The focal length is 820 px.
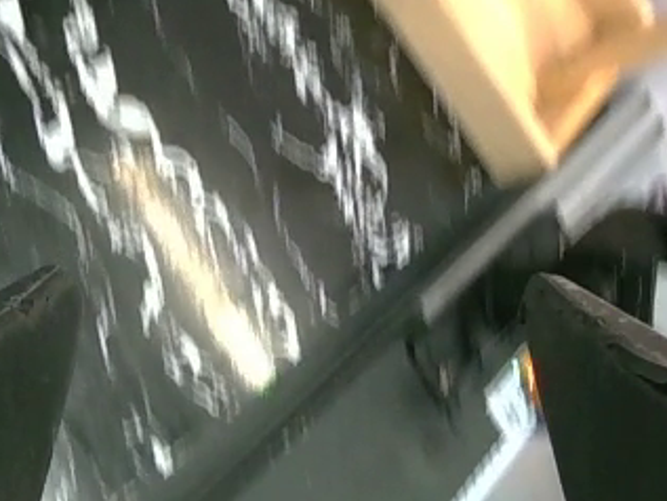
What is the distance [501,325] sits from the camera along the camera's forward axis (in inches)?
23.73

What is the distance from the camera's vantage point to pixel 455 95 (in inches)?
24.43

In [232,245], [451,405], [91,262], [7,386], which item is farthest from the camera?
[451,405]

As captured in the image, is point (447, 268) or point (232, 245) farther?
point (447, 268)

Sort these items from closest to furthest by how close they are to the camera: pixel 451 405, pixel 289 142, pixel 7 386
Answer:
pixel 7 386 → pixel 289 142 → pixel 451 405

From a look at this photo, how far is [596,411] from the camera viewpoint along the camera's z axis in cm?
11.9

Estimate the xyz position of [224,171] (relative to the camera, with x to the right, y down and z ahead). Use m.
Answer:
(-0.068, -0.049, 0.504)

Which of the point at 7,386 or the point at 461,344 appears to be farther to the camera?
the point at 461,344

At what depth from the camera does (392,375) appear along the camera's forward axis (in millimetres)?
554

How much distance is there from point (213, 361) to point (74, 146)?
0.145 metres

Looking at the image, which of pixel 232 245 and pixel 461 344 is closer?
pixel 232 245

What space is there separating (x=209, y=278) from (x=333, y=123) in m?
0.148

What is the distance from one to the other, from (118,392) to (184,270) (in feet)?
0.256

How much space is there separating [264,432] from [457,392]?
151 millimetres

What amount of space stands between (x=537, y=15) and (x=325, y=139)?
27.4cm

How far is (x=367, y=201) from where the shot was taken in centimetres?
56.9

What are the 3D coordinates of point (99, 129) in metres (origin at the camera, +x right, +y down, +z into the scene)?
(-0.133, -0.069, 0.459)

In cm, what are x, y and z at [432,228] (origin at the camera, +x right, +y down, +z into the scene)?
(7.2, -1.7, 60.2)

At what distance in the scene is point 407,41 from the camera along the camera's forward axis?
2.006ft

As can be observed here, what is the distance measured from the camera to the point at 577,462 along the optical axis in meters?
0.127

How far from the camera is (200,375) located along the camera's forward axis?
0.475 meters

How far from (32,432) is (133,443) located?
33.3 cm

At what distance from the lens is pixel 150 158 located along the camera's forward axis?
0.475 metres
